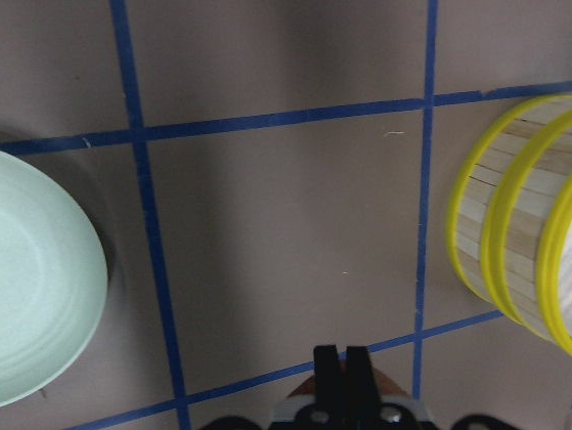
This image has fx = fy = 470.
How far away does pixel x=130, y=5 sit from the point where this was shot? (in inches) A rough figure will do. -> approximately 12 inches
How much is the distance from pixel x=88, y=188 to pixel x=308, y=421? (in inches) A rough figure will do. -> approximately 11 inches
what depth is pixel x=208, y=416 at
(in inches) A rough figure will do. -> approximately 17 inches
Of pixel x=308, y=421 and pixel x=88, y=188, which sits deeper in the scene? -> pixel x=88, y=188
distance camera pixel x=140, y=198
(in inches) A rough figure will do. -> approximately 14 inches
